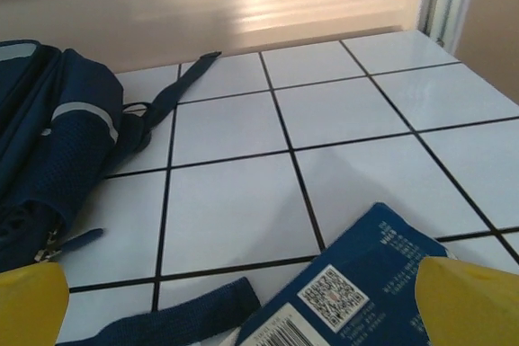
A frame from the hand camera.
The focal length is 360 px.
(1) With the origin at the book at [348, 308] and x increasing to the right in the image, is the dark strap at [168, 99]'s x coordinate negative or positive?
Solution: negative
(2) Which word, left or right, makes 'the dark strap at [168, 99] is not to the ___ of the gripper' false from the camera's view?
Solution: left
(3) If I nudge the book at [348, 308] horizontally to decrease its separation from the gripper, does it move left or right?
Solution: left
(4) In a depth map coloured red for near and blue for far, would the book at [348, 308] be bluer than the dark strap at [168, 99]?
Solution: no
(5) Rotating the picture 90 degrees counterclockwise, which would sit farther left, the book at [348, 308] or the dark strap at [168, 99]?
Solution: the dark strap
